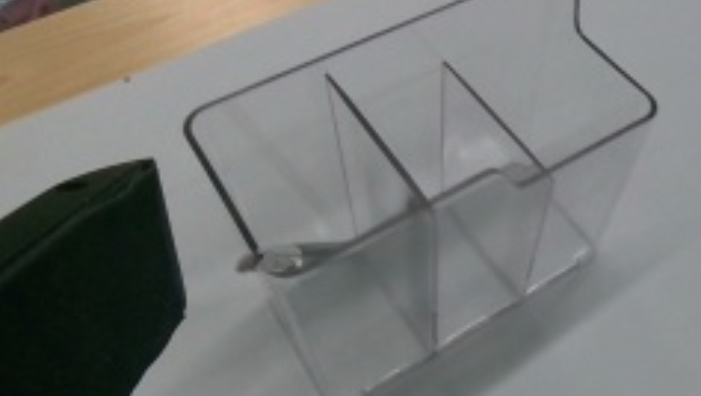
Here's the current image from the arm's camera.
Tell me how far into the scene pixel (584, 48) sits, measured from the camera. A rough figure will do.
8 inches
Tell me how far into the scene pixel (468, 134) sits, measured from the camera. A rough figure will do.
9 inches
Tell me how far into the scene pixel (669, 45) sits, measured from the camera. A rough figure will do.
13 inches
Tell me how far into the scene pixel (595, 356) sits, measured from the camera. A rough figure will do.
9 inches
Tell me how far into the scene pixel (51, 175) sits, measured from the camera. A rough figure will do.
12 inches
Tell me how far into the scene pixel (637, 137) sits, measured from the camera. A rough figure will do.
7 inches
